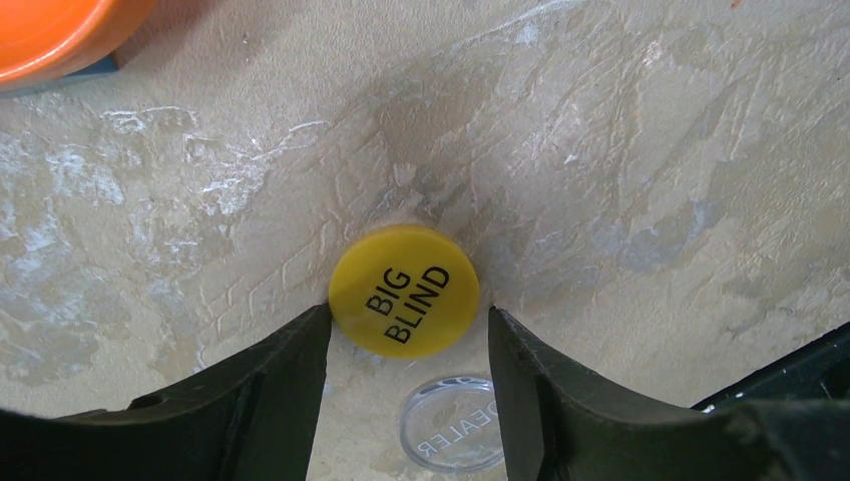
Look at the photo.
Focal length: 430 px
The lateral shift required before the jaws line up with the yellow button is 2 mm to the left.
